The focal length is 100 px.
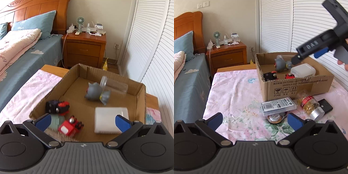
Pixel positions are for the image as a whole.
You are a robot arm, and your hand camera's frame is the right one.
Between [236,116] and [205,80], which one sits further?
[205,80]

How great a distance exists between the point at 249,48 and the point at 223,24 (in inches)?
22.91

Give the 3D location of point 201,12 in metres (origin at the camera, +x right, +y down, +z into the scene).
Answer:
(-0.736, -0.955, 0.825)

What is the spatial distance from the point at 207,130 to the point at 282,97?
0.240 metres

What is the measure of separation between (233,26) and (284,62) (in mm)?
1229

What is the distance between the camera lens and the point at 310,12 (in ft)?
1.598

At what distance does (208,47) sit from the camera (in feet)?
3.417

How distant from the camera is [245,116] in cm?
25.0

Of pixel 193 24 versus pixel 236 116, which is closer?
pixel 236 116

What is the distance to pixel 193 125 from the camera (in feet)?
0.245

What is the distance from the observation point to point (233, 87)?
348 millimetres

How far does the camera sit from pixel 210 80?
108.1 centimetres

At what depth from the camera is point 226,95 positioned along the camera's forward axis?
314 mm

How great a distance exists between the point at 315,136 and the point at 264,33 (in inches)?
56.85

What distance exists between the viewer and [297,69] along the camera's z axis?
0.340 metres

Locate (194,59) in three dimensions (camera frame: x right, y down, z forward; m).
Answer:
(-0.705, -0.306, 0.871)

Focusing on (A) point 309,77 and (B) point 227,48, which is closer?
(A) point 309,77
